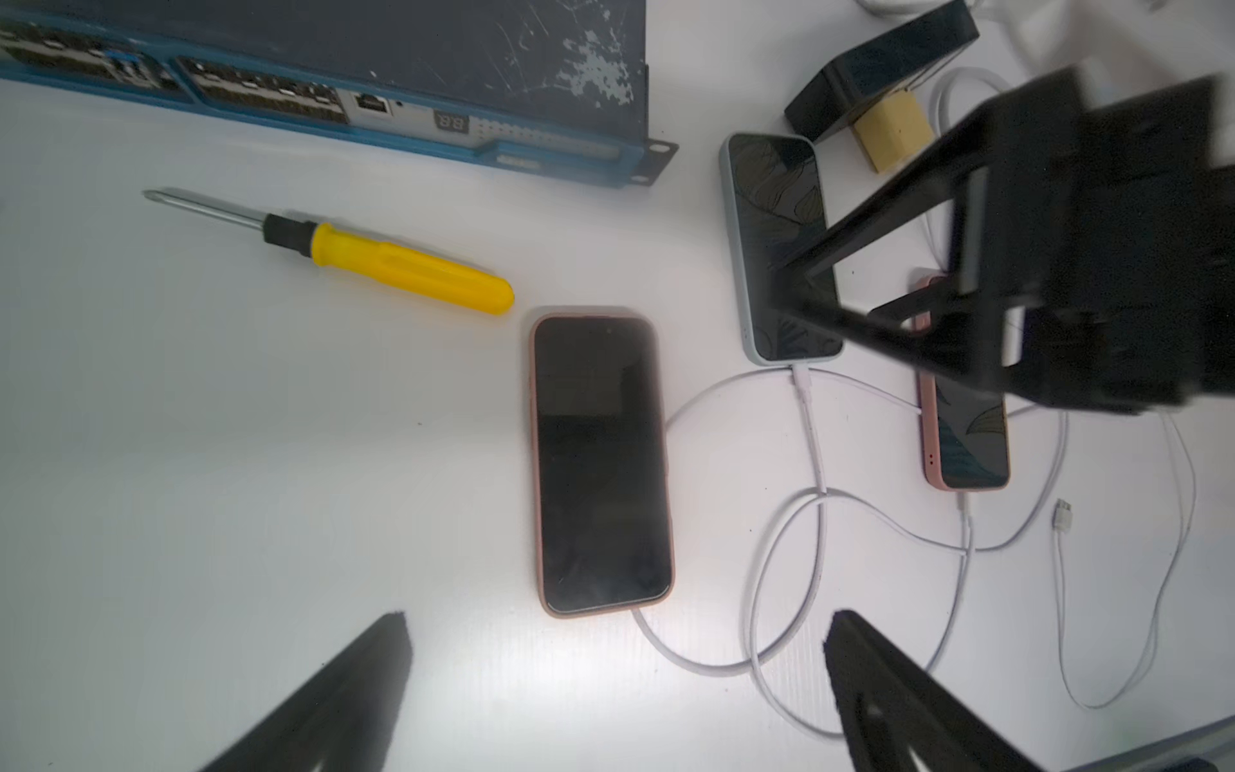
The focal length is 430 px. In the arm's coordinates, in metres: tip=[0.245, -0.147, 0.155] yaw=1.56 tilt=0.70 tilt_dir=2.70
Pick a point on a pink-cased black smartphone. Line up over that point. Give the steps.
Pink-cased black smartphone: at (601, 461)
Where the gripper would land: (525, 527)
Offset right in the picture ≈ 0.039 m
Offset up in the picture ≈ 0.032 m
Picture right, in the arm's axes = (cos(yaw), sin(yaw)) = (cos(1.56), sin(1.56)) = (0.011, 1.000)
Picture up, in the arm's axes = (-sin(yaw), cos(yaw)) = (-1.000, 0.011)
Move = offset right · picture right + offset up · picture up = 0.039 · (0.011, 1.000) + 0.032 · (-1.000, 0.011) = (-0.032, 0.039) m
Goal = tip + move = (0.245, -0.147) + (-0.032, 0.039) = (0.213, -0.108) m
Length of the move = √((-0.032)² + 0.039²) = 0.050 m
Lined up already (within 0.02 m)? 0.050 ≥ 0.02, so no
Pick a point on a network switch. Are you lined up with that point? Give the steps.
Network switch: at (467, 53)
Where the gripper would land: (525, 527)
Offset right in the picture ≈ -0.041 m
Offset up in the picture ≈ 0.212 m
Picture right, in the arm's axes = (cos(yaw), sin(yaw)) = (cos(1.56), sin(1.56)) = (0.011, 1.000)
Picture up, in the arm's axes = (-sin(yaw), cos(yaw)) = (-1.000, 0.011)
Move = offset right · picture right + offset up · picture up = -0.041 · (0.011, 1.000) + 0.212 · (-1.000, 0.011) = (-0.212, -0.039) m
Goal = tip + move = (0.245, -0.147) + (-0.212, -0.039) = (0.033, -0.186) m
Length of the move = √((-0.212)² + (-0.039)²) = 0.216 m
Lined up (within 0.02 m)? 0.216 ≥ 0.02, so no
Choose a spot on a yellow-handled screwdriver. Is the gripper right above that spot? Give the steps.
Yellow-handled screwdriver: at (400, 266)
Where the gripper would land: (525, 527)
Offset right in the picture ≈ -0.066 m
Offset up in the picture ≈ 0.120 m
Picture right, in the arm's axes = (cos(yaw), sin(yaw)) = (cos(1.56), sin(1.56)) = (0.011, 1.000)
Picture up, in the arm's axes = (-sin(yaw), cos(yaw)) = (-1.000, 0.011)
Move = offset right · picture right + offset up · picture up = -0.066 · (0.011, 1.000) + 0.120 · (-1.000, 0.011) = (-0.121, -0.065) m
Goal = tip + move = (0.245, -0.147) + (-0.121, -0.065) = (0.124, -0.212) m
Length of the move = √((-0.121)² + (-0.065)²) = 0.137 m
Lined up (within 0.02 m)? 0.137 ≥ 0.02, so no
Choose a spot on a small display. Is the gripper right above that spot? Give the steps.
Small display: at (449, 120)
Where the gripper would land: (525, 527)
Offset right in the picture ≈ -0.048 m
Offset up in the picture ≈ 0.189 m
Picture right, in the arm's axes = (cos(yaw), sin(yaw)) = (cos(1.56), sin(1.56)) = (0.011, 1.000)
Picture up, in the arm's axes = (-sin(yaw), cos(yaw)) = (-1.000, 0.011)
Move = offset right · picture right + offset up · picture up = -0.048 · (0.011, 1.000) + 0.189 · (-1.000, 0.011) = (-0.190, -0.046) m
Goal = tip + move = (0.245, -0.147) + (-0.190, -0.046) = (0.055, -0.193) m
Length of the move = √((-0.190)² + (-0.046)²) = 0.195 m
Lined up (within 0.02 m)? 0.195 ≥ 0.02, so no
